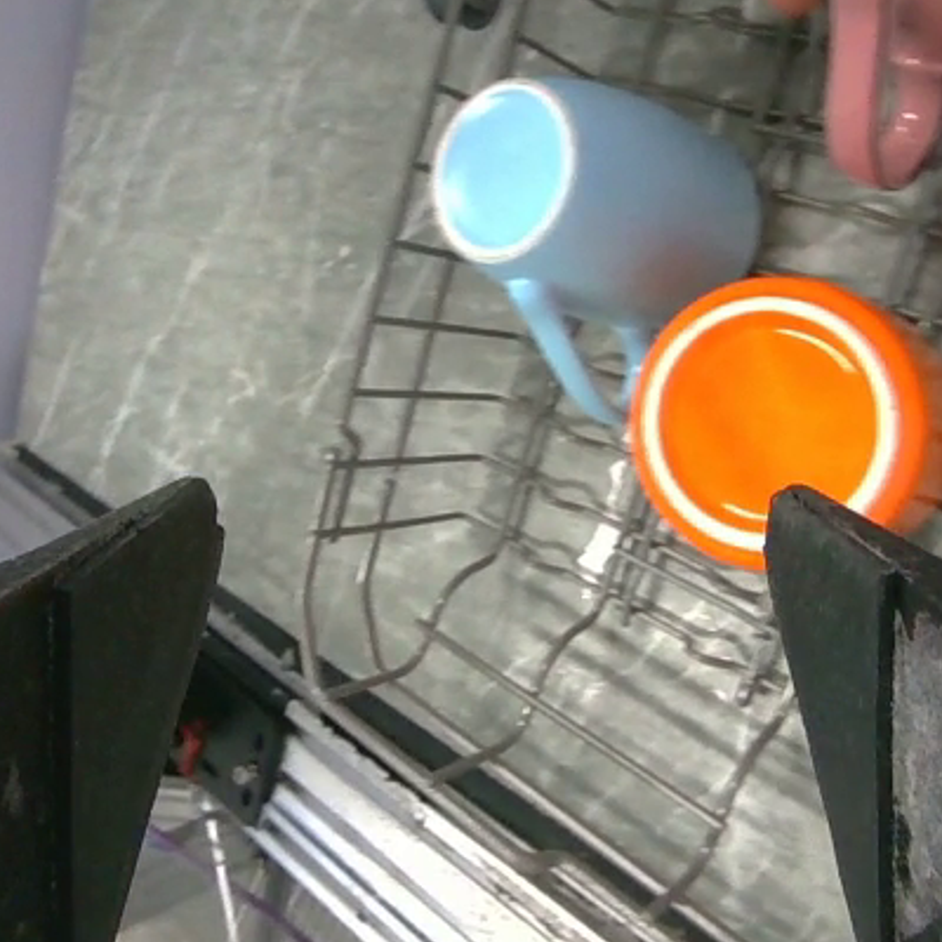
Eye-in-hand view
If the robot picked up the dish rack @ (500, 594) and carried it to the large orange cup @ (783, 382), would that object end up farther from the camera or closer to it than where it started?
closer
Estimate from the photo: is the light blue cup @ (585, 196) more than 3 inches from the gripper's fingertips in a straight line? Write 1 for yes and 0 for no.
1
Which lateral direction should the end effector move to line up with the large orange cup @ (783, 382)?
right
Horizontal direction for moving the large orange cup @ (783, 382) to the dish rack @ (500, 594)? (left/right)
left
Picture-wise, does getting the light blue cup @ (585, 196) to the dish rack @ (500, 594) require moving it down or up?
down
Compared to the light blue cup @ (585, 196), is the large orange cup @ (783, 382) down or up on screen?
down
